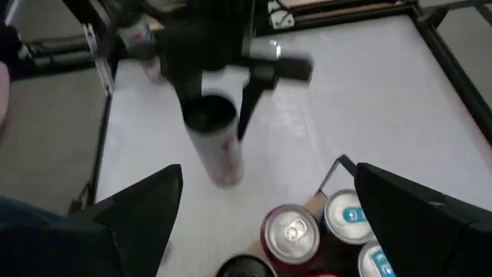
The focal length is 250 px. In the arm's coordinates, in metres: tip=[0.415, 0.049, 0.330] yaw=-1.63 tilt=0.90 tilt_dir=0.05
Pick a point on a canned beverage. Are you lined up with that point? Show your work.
Canned beverage: at (289, 238)
Where the gripper would land if it went straight down: (276, 241)
Error right in the image: about 0.013 m
Error up in the image: about 0.002 m
Image right, in the arm's axes = (cos(yaw), sin(yaw)) = (cos(-1.63), sin(-1.63)) = (-0.059, -0.998)
Image up, in the arm's axes = (-sin(yaw), cos(yaw)) = (0.998, -0.059)
Move = error right * image right + error up * image up = 0.013 * (-0.059, -0.998) + 0.002 * (0.998, -0.059) = (0.001, -0.013) m
New position = tip + move = (0.415, 0.049) + (0.001, -0.013) = (0.416, 0.036) m
Distance to move = sqrt(0.001^2 + (-0.013)^2) = 0.013 m
Lined up (within 0.02 m)? 0.013 < 0.02, so yes
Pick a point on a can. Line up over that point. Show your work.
Can: at (370, 265)
Where the gripper would land if it went straight down: (276, 241)
Error right in the image: about 0.083 m
Error up in the image: about -0.023 m
Image right, in the arm's axes = (cos(yaw), sin(yaw)) = (cos(-1.63), sin(-1.63)) = (-0.059, -0.998)
Image up, in the arm's axes = (-sin(yaw), cos(yaw)) = (0.998, -0.059)
Move = error right * image right + error up * image up = 0.083 * (-0.059, -0.998) + (-0.023) * (0.998, -0.059) = (-0.028, -0.081) m
New position = tip + move = (0.415, 0.049) + (-0.028, -0.081) = (0.387, -0.032) m
Distance to move = sqrt((-0.028)^2 + (-0.081)^2) = 0.086 m
Lined up to begin with (within 0.02 m)? 0.086 >= 0.02, so no
